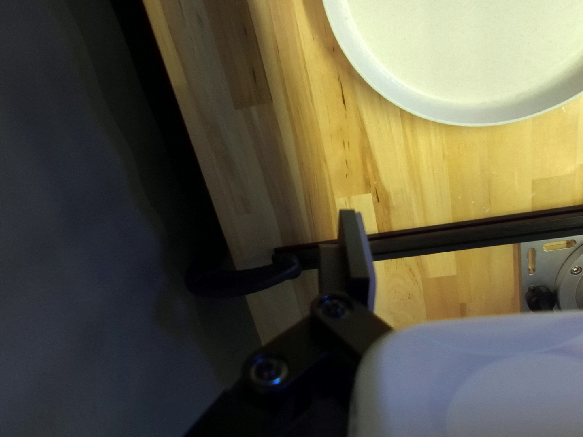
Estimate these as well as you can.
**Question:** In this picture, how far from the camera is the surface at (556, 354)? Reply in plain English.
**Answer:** From the viewpoint of this photo, the surface at (556, 354) is 69mm away.

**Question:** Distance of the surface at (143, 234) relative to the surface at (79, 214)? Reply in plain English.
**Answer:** distance from the surface at (79, 214) to the surface at (143, 234) is roughly 88mm

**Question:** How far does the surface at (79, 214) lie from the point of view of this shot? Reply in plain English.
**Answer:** Judging by eye, the surface at (79, 214) is 393mm from the camera.

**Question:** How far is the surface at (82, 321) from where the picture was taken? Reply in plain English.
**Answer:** Along the camera's viewing axis, the surface at (82, 321) is 376mm out.

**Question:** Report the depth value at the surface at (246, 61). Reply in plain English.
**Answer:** Judging by eye, the surface at (246, 61) is 367mm from the camera.

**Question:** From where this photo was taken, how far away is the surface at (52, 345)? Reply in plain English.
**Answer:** The surface at (52, 345) sits 345mm from the camera.

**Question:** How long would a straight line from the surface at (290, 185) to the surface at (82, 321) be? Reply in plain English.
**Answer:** A string stretched from the surface at (290, 185) to the surface at (82, 321) would measure 218mm.

